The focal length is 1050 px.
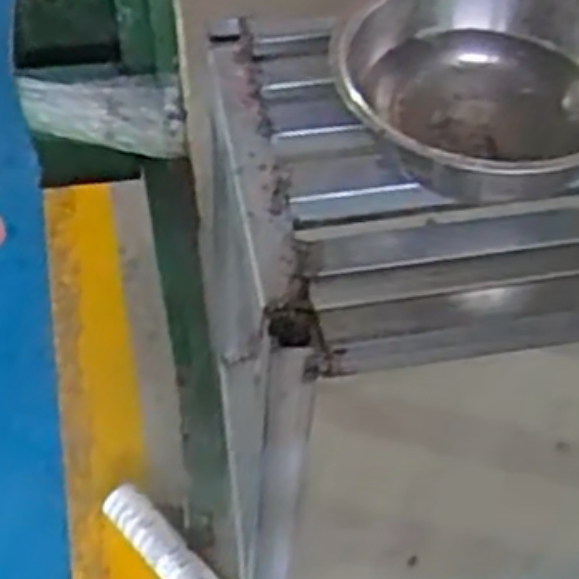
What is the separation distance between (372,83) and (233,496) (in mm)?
651

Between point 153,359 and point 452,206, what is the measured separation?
0.810 metres

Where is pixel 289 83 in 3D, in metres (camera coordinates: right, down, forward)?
(0.000, -0.148, 0.758)

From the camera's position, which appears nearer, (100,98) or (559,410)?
(100,98)

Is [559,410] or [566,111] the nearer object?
[566,111]

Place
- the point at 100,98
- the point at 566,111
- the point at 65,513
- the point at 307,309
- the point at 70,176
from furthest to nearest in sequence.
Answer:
the point at 65,513
the point at 70,176
the point at 100,98
the point at 566,111
the point at 307,309

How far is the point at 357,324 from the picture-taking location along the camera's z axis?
614 millimetres

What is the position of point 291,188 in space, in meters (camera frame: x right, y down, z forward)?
(0.001, -0.066, 0.685)

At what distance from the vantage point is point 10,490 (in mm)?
1382

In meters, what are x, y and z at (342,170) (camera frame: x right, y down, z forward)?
(0.036, -0.081, 0.716)

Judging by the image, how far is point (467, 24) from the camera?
2.429 ft

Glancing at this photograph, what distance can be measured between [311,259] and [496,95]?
0.189 metres

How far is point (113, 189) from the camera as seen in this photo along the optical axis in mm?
1547

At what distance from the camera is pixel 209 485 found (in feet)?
4.140

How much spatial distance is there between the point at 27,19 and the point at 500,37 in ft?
1.703

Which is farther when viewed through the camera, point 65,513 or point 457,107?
point 65,513

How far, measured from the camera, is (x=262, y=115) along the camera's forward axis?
73.0 cm

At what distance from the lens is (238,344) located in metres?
1.089

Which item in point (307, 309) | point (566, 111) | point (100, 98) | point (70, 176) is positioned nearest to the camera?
point (307, 309)

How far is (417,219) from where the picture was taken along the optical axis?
70.2cm

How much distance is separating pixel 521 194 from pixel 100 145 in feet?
1.525

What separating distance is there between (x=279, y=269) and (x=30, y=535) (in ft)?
2.786

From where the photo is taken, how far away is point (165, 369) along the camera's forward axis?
1.428 meters
